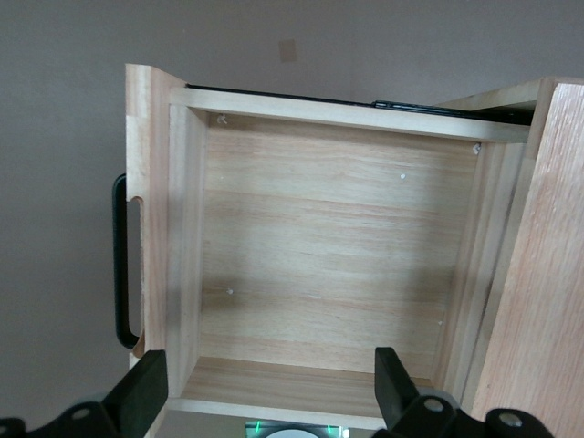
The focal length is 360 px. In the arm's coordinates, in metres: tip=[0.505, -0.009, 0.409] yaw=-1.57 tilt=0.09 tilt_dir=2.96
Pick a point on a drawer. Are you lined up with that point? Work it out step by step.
Drawer: pixel (319, 233)
Spot straight below the gripper: (284, 226)
Gap right in the picture: about 0.036 m
Gap up in the picture: about -0.007 m
Picture right, in the arm's axes = (cos(yaw), sin(yaw)) = (cos(-1.57), sin(-1.57)) = (0.001, -1.000)
Picture up, in the arm's axes = (-sin(yaw), cos(yaw)) = (1.000, 0.001)
Move = gap right * picture right + gap up * picture up = 0.036 * (0.001, -1.000) + (-0.007) * (1.000, 0.001) = (-0.007, -0.036) m
Target = tip + move = (0.505, -0.009) + (-0.007, -0.036) = (0.498, -0.045) m
Distance to move = sqrt((-0.007)^2 + (-0.036)^2) = 0.037 m
Lined up (within 0.02 m)? 0.037 >= 0.02, so no
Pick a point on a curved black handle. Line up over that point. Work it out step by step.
Curved black handle: pixel (122, 328)
Spot straight below the gripper: (284, 226)
Gap right in the picture: about -0.150 m
Gap up in the picture: about -0.083 m
Picture right, in the arm's axes = (cos(yaw), sin(yaw)) = (cos(-1.57), sin(-1.57)) = (0.001, -1.000)
Picture up, in the arm's axes = (-sin(yaw), cos(yaw)) = (1.000, 0.001)
Move = gap right * picture right + gap up * picture up = -0.150 * (0.001, -1.000) + (-0.083) * (1.000, 0.001) = (-0.083, 0.150) m
Target = tip + move = (0.505, -0.009) + (-0.083, 0.150) = (0.422, 0.141) m
Distance to move = sqrt((-0.083)^2 + 0.150^2) = 0.171 m
Already lined up (within 0.02 m)? 0.171 >= 0.02, so no
